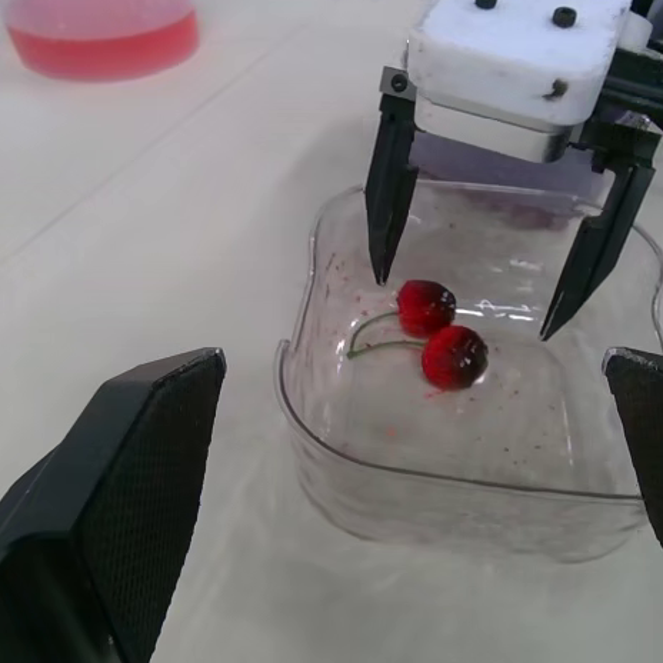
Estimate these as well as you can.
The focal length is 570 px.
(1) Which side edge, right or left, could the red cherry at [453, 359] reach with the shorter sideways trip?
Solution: Right
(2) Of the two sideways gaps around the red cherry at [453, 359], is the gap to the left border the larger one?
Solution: Yes
